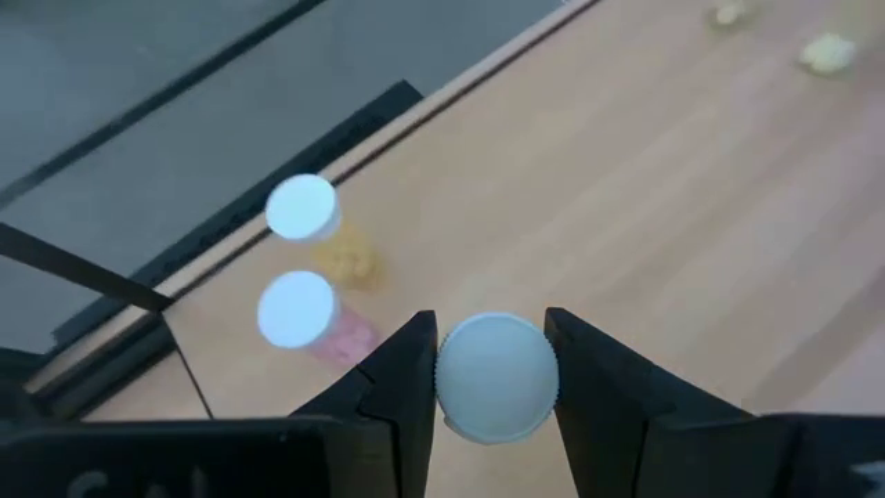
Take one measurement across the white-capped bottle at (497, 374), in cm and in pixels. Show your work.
Actual size ≈ 2.6 cm
Endpoints: (497, 313), (497, 444)
Size in the image = 444 - 313 = 131 px
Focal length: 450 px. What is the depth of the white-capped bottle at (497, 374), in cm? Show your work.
Distance from the camera = focal length * actual size / size in the image = 450 * 2.6 / 131 = 8.9 cm
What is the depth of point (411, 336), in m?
0.089
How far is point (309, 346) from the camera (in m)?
0.138
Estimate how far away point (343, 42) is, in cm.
153.0
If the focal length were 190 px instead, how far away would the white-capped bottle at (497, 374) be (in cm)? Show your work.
Distance from the camera = focal length * actual size / size in the image = 190 * 2.6 / 131 = 3.8 cm
